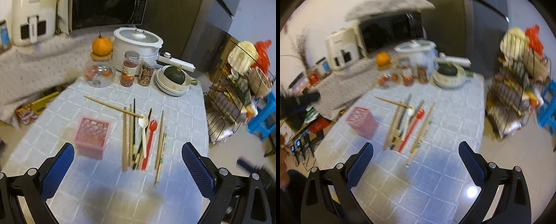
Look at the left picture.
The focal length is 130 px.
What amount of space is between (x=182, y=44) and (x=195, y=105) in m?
0.438

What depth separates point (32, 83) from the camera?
1.627ft

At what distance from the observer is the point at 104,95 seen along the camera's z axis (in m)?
0.499

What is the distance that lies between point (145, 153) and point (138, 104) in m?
0.199

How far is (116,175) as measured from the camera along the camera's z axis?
0.329 metres

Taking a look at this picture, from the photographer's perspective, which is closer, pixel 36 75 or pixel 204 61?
pixel 36 75

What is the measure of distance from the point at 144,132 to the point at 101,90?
242 mm

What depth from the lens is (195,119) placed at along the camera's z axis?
0.528 m

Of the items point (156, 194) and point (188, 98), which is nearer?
point (156, 194)

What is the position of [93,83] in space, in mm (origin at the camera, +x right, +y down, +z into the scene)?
(-185, -120, 530)

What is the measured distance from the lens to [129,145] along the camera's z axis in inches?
15.52

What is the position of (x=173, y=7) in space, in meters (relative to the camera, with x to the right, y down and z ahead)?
(0.250, -0.672, 0.645)

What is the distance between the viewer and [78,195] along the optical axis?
0.264 metres

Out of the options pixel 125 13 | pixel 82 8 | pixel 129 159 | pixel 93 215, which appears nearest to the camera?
pixel 93 215

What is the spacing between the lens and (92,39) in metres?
0.604

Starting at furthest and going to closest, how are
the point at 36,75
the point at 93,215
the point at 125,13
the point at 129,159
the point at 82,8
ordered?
the point at 125,13, the point at 36,75, the point at 82,8, the point at 129,159, the point at 93,215

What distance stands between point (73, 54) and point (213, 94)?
819 mm

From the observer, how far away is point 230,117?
589mm

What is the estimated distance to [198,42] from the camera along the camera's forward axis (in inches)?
26.78

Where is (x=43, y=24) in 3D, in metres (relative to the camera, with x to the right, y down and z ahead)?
(-0.407, -0.381, 0.372)

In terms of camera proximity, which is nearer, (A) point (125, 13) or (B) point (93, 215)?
(B) point (93, 215)

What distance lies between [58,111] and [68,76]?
31.0cm

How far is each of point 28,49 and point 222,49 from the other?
1.601 meters
